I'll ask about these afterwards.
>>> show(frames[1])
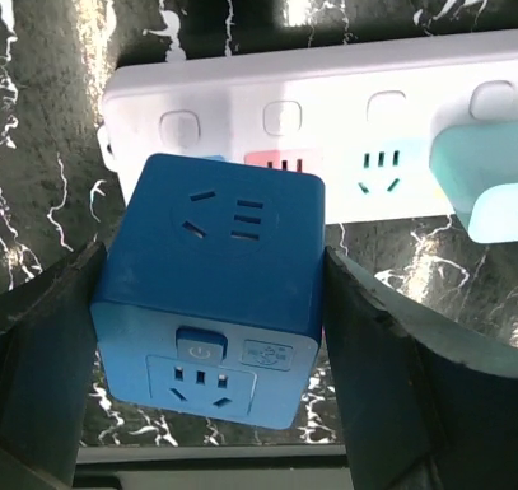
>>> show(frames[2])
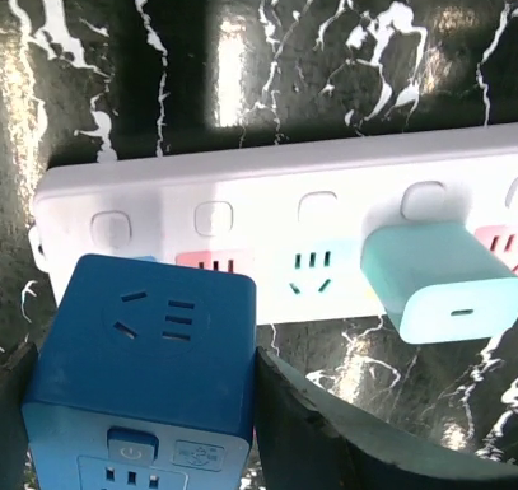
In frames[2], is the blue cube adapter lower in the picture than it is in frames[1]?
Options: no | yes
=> yes
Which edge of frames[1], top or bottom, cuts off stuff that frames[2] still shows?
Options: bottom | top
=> top
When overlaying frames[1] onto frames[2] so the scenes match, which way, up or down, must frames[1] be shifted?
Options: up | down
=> down
